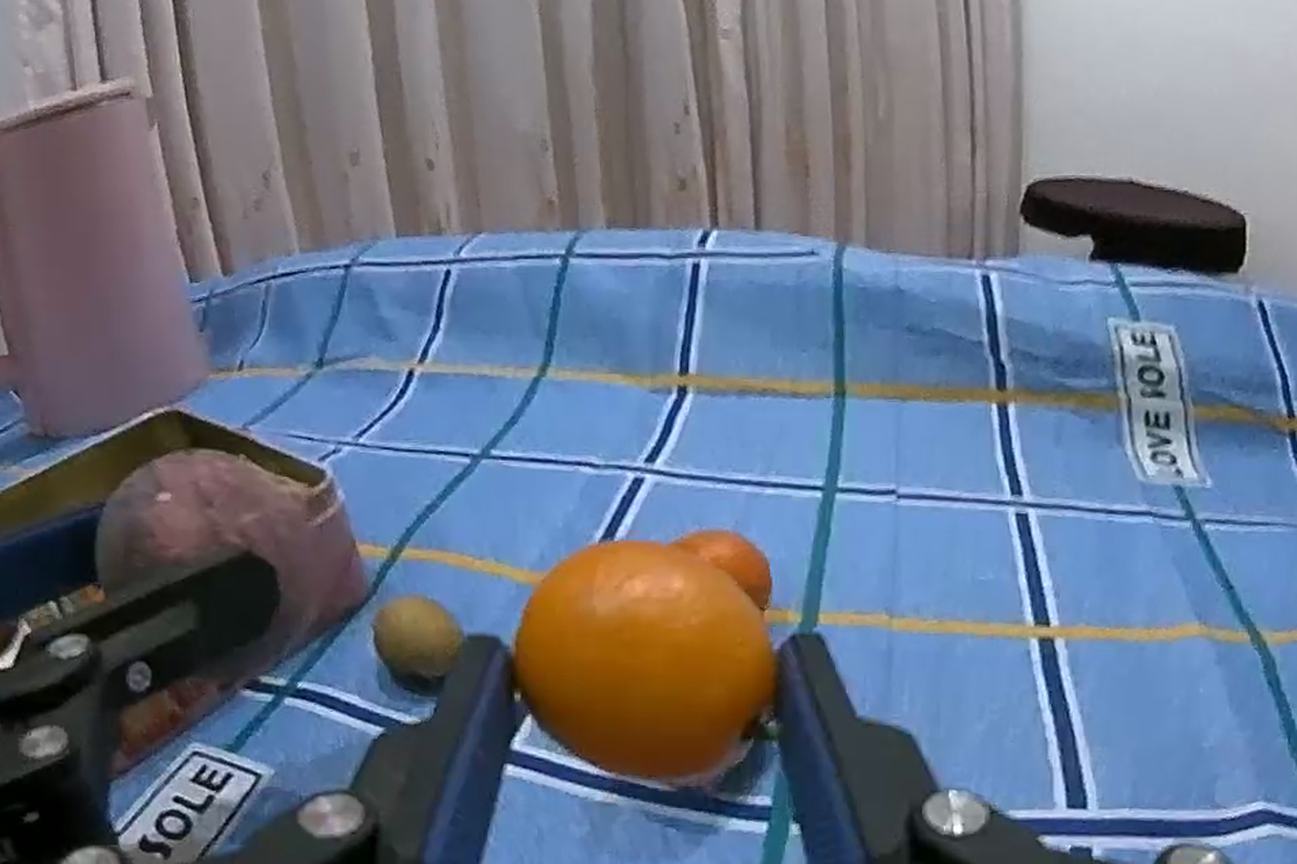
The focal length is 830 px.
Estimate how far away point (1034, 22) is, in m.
2.096
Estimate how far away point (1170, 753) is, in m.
0.178
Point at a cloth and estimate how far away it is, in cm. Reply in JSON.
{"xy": [1171, 632], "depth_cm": 22.0}
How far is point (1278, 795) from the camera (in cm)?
15.4
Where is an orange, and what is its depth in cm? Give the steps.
Pixel: (643, 656)
Edge pixels: (542, 579), (742, 736)
Size in pixels = √((742 - 542)² + (736 - 579)²) = 254 px
Physical size ≈ 3.6 cm
Distance = focal length · physical size / size in pixels = 830 · 3.6 / 254 = 11.8 cm
